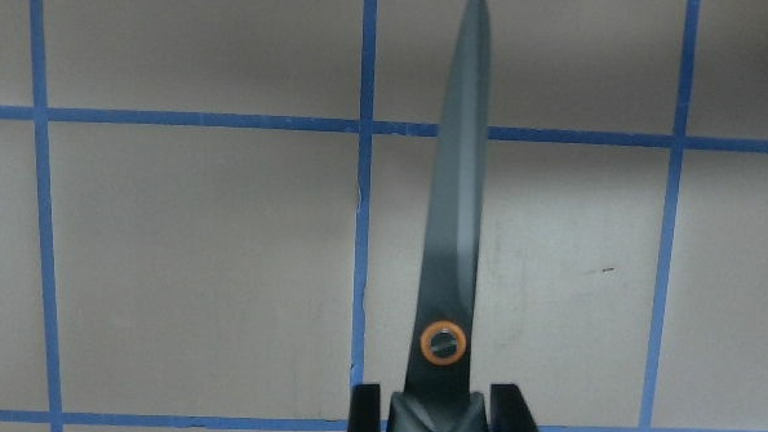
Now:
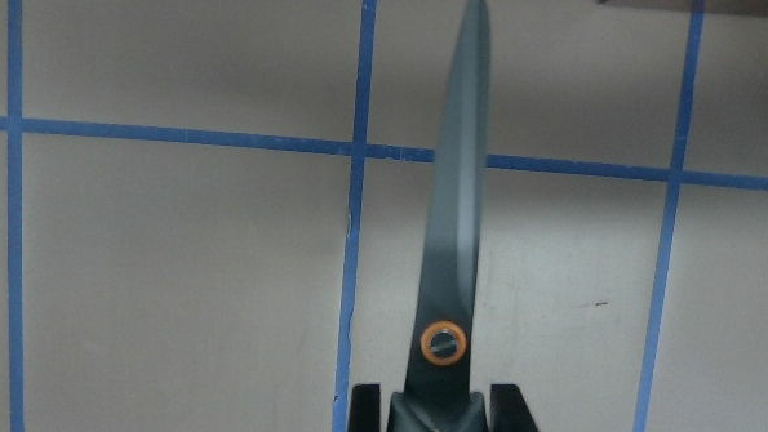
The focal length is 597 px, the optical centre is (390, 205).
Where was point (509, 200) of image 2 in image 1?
[513, 171]
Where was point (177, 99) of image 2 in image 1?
[191, 84]
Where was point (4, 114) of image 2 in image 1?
[31, 104]
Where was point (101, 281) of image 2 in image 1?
[127, 260]
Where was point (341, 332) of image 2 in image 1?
[355, 302]
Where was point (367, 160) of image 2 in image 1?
[374, 136]
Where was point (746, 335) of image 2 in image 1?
[754, 297]
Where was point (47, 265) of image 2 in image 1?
[76, 245]
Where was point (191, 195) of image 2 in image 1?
[208, 175]
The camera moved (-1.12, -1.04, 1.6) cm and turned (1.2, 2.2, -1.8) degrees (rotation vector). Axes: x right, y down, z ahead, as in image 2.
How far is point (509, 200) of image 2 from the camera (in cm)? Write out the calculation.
Match in image 1: (513, 171)
Lens distortion: small
Corrected for the turn = (513, 171) rotated by (-1.2, -2.2, 1.8) degrees = (490, 187)
Shift in x = 490 - 509 = -19 px
Pixels from centre = 490 - 390 = 100 px
Depth = (focal length · move right - pixels from centre · move ahead) / shift = (597 · (-1.12) - 100 · 1.6) / (-19) = (-668.64 - 160) / (-19) = -828.64 / (-19) = 43.6 cm
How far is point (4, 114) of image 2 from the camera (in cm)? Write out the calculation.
Match in image 1: (31, 104)
Lens distortion: small
Corrected for the turn = (31, 104) rotated by (-1.2, -2.2, 1.8) degrees = (4, 103)
Shift in y = 103 - 114 = -11 px
Pixels from centre = 103 - 205 = -102 px
Depth = (focal length · move down - pixels from centre · move ahead) / shift = (597 · (-1.04) - (-102) · 1.6) / (-11) = (-620.88 - (-163.2)) / (-11) = -457.68 / (-11) = 41.6 cm
